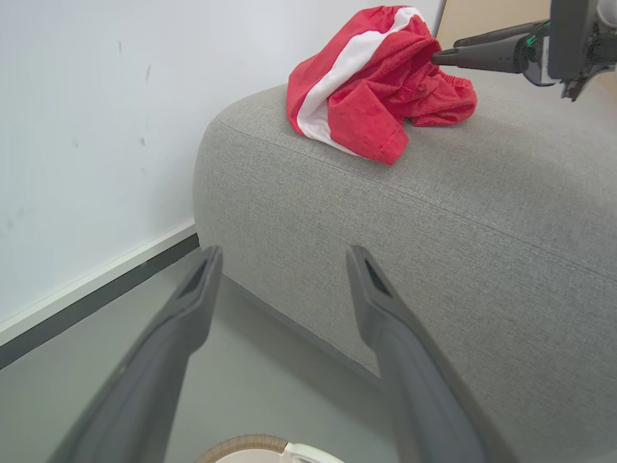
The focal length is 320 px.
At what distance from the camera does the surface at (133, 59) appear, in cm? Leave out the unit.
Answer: 40.0
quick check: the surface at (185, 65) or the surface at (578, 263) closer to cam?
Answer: surface at (578, 263)
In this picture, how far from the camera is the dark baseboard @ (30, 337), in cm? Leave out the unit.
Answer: 40.5
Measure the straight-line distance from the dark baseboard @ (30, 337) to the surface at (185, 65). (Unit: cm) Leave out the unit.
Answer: 47.4
